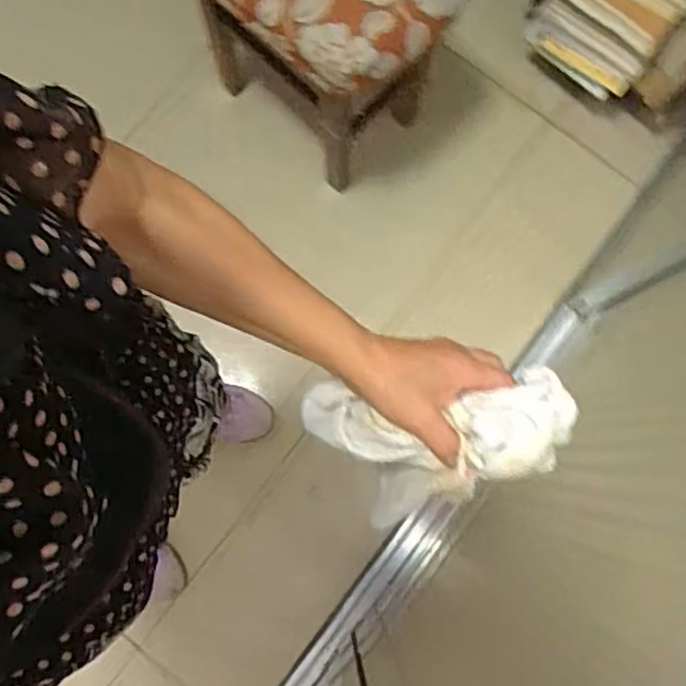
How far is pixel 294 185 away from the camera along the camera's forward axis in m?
1.38

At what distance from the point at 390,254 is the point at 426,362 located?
94.3 centimetres

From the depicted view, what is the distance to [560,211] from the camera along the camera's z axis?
131.9 centimetres

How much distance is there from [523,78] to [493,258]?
347 mm

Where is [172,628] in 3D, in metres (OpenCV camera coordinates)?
(-0.290, 0.487, 1.201)

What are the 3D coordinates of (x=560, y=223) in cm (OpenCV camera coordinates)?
(40.4, -22.2, 131.2)

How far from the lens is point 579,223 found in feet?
4.29

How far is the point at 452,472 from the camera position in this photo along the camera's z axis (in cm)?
49.0

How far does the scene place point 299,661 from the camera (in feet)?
3.88

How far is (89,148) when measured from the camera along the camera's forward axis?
25.2 centimetres

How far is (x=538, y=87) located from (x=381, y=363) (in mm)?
1077

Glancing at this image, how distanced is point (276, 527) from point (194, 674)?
27.5cm

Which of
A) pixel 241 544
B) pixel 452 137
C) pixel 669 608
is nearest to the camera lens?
pixel 669 608

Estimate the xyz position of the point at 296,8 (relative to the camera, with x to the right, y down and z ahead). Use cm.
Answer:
(-5.6, -40.9, 86.0)

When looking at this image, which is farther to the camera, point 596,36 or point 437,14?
point 596,36

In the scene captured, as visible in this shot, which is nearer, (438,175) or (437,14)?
(437,14)

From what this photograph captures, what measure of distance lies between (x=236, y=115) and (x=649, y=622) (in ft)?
3.70

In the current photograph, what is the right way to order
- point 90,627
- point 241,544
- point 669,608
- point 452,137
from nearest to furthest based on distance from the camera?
point 90,627 → point 669,608 → point 241,544 → point 452,137

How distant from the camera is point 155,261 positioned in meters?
0.40

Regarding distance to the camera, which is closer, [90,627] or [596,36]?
[90,627]

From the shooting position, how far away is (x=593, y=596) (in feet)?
3.83

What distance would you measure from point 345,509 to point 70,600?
83.7cm

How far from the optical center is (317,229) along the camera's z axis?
55.46 inches
